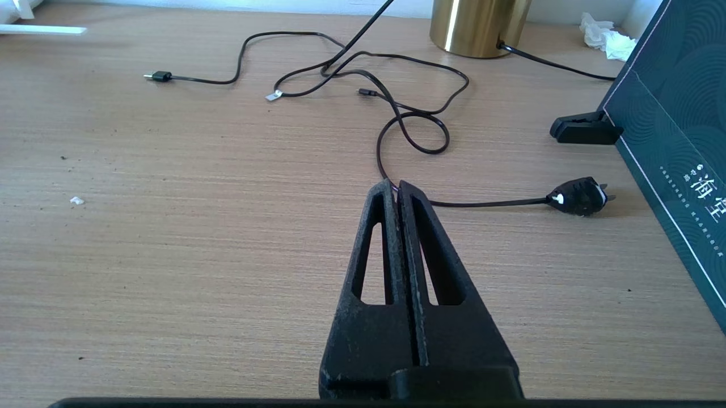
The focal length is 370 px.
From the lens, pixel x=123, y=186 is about 31.6 centimeters away.
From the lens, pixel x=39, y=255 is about 27.1 centimeters away.
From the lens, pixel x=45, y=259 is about 26.9 centimeters away.
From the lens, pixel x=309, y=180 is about 32.5 centimeters away.
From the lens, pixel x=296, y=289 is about 25.7 centimeters away.
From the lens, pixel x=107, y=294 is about 25.2 centimeters away.
